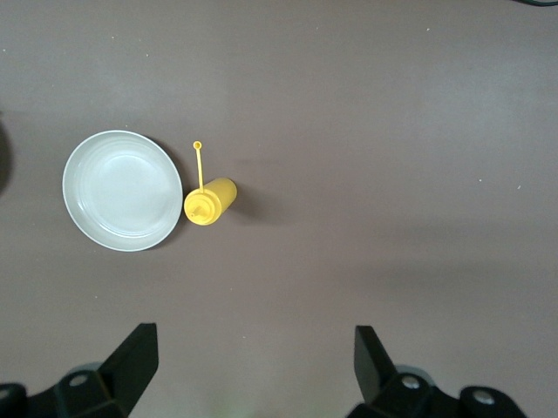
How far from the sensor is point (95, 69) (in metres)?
0.527

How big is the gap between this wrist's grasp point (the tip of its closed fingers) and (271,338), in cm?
47.7

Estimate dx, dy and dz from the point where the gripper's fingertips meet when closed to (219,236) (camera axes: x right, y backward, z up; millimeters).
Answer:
(-94, -410, 16)

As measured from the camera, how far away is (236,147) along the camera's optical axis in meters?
0.543

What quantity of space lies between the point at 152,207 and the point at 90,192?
4.20 inches

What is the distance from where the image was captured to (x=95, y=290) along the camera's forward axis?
0.604m

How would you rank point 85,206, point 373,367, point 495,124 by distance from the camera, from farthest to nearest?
point 85,206 > point 495,124 > point 373,367

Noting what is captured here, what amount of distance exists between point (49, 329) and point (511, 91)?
88.9cm

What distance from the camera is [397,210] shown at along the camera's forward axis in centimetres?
55.2

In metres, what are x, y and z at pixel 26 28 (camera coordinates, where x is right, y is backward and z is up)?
(-0.395, -0.520, 0.283)

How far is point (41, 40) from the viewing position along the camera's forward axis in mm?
522

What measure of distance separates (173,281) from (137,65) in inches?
14.24

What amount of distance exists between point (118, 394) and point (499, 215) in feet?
1.969

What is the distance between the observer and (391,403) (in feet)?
0.308

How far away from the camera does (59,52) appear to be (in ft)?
1.722

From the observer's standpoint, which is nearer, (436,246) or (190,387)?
(436,246)

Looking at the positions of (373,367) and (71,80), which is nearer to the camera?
(373,367)

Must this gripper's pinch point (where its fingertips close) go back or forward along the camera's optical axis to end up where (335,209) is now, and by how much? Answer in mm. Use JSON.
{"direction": "forward", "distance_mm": 392}

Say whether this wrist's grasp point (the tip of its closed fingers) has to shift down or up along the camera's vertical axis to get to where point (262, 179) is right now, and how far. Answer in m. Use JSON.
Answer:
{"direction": "up", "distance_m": 0.110}

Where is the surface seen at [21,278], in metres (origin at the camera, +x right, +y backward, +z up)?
(-0.470, -0.605, -0.123)

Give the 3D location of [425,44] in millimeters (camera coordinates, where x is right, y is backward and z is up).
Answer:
(217, -500, 248)

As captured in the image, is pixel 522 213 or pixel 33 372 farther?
pixel 33 372

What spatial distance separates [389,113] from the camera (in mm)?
523

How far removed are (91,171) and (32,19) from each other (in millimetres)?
244

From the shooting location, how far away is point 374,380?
11.7cm

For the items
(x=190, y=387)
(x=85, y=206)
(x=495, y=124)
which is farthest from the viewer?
(x=190, y=387)

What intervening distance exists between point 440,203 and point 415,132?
0.123m
